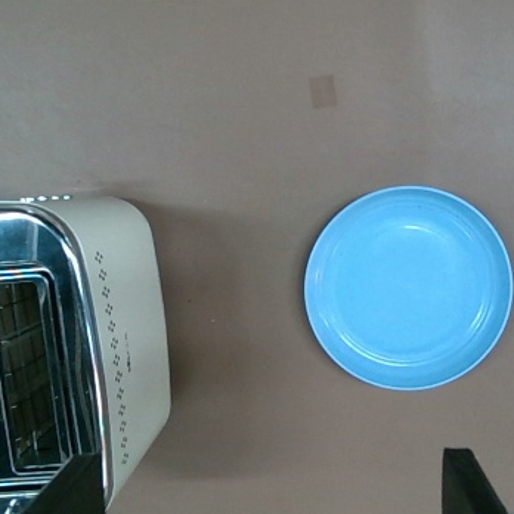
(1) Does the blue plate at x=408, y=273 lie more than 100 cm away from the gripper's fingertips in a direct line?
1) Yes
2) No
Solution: 2)
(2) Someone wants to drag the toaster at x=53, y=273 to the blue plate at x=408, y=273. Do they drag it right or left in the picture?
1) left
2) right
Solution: 2)
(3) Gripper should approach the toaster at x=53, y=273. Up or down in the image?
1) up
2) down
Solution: 1)
